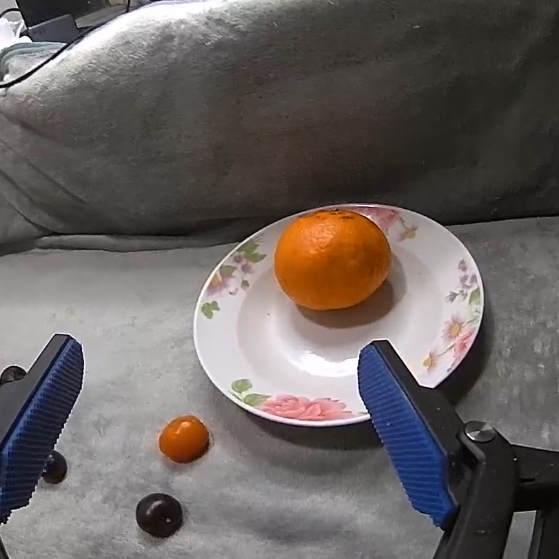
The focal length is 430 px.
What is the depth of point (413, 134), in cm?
26.7
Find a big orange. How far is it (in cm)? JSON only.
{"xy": [332, 262], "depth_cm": 23.3}
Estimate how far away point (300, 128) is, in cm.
28.5
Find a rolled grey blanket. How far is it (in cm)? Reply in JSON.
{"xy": [318, 86], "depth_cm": 26.5}
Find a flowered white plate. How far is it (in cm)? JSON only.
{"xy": [456, 341], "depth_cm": 19.4}
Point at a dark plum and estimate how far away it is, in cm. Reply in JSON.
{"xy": [158, 515], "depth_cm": 17.9}
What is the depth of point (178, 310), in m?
0.322
